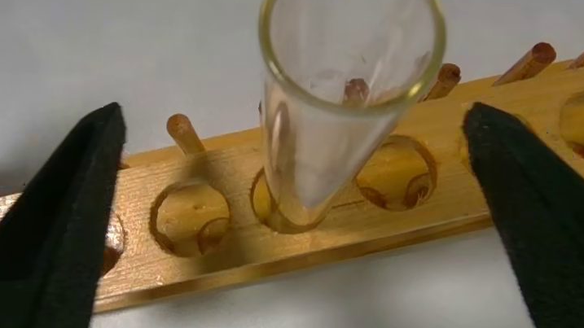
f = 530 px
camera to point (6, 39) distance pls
Approx. 26.4 centimetres
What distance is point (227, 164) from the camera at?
Approx. 15.1 centimetres
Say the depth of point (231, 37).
Approx. 26.1 centimetres
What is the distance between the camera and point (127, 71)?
Approx. 25.7 centimetres
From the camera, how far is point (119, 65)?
Approx. 25.8 centimetres
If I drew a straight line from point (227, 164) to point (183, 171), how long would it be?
Approx. 1.3 centimetres
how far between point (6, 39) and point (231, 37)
Approx. 12.1 centimetres
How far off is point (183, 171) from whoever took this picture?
Approx. 15.0 centimetres
